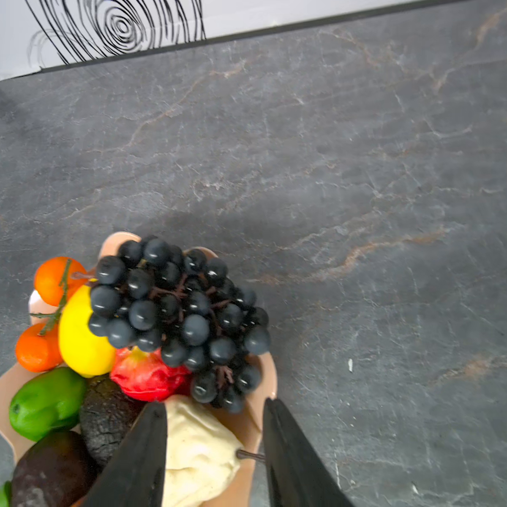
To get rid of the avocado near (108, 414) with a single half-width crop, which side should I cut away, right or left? Left.
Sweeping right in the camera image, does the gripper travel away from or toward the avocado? Away from.
